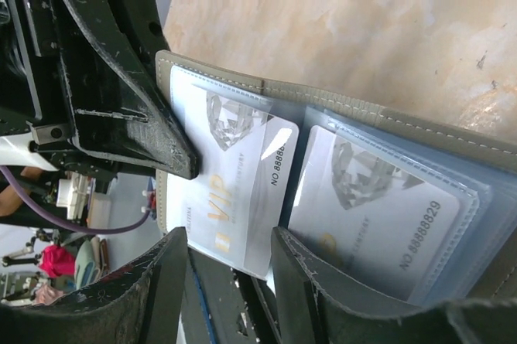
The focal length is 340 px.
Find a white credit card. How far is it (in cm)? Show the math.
Pixel: (374, 216)
Endpoints: (300, 182), (436, 253)
Apparent size = √((436 - 300)² + (253 - 182)²) = 153 px
Physical size ≈ 5.0 cm
Depth = focal length · physical size / apparent size = 340 · 5.0 / 153 = 11.1 cm
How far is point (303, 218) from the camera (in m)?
0.130
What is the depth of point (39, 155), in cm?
35.7
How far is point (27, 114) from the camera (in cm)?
26.7
